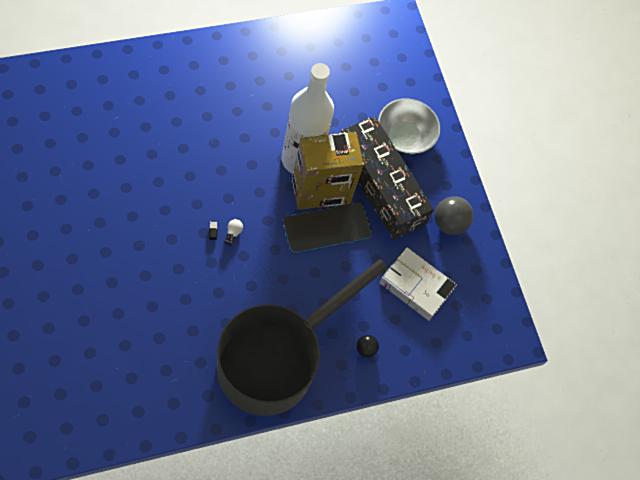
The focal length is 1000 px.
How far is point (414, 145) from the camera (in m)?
1.942
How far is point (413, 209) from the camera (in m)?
1.812
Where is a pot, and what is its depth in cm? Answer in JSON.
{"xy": [276, 351], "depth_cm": 173.9}
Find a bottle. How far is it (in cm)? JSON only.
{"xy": [308, 114], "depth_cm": 170.5}
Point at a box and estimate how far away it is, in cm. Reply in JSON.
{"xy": [417, 283], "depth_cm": 179.8}
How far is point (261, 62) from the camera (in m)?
1.982
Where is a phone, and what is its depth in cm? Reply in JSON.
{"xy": [326, 228], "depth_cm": 184.2}
